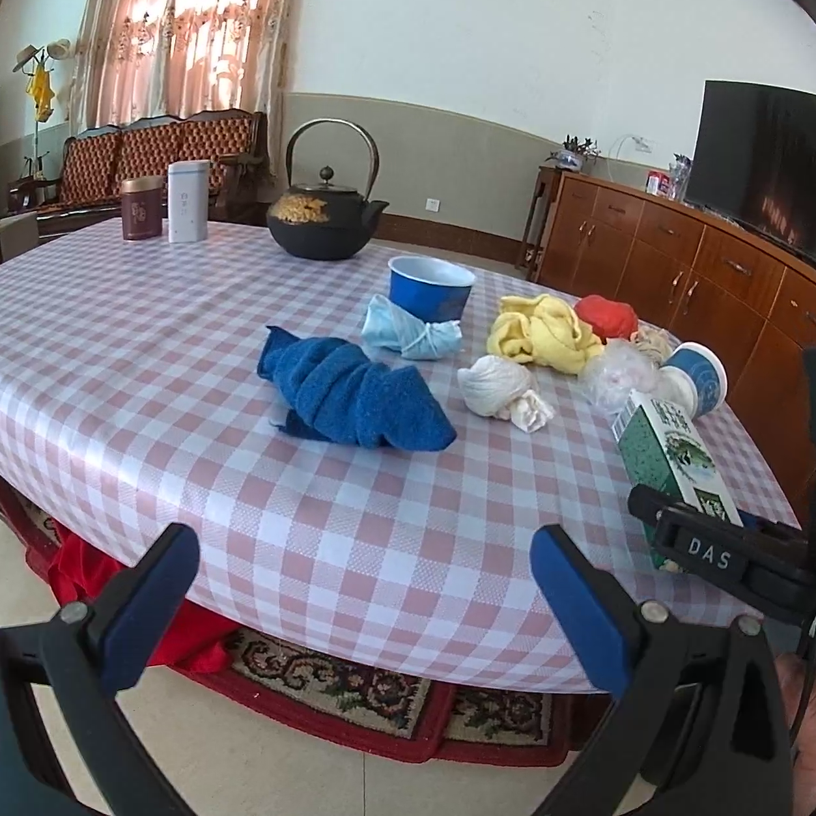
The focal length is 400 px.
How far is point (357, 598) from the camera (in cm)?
17.0
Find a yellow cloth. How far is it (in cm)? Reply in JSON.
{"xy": [540, 329], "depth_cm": 30.2}
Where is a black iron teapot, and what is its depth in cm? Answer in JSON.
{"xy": [323, 220], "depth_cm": 43.9}
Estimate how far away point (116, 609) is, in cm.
6.5
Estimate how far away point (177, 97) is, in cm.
184.0
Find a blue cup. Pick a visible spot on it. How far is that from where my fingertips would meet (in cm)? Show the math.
Where the fingertips would meet: at (359, 517), depth ≈ 13.1 cm
Blue cup: at (432, 288), depth ≈ 31.5 cm
Ahead = object depth − fingertip depth = 31.5 − 13.1 = 18.4 cm
Right of the fingertips ≈ 5.9 cm
Down from the fingertips ≈ -13.8 cm
Distance = √(ahead² + right² + down²) = √(18.4² + 5.9² + (-13.8)²) = 23.7 cm
